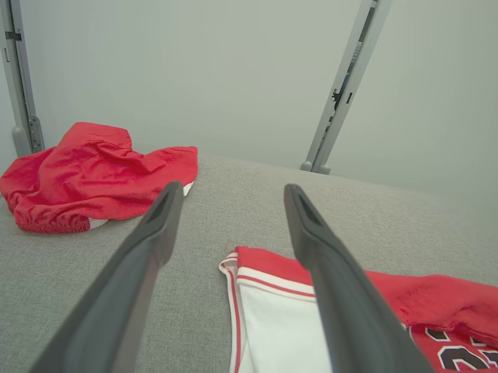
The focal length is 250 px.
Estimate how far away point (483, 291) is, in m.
0.265
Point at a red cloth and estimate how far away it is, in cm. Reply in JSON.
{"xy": [83, 180], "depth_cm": 30.8}
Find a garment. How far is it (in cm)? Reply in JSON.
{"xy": [482, 327], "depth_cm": 24.1}
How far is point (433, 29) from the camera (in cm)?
69.8
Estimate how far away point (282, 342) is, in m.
0.211
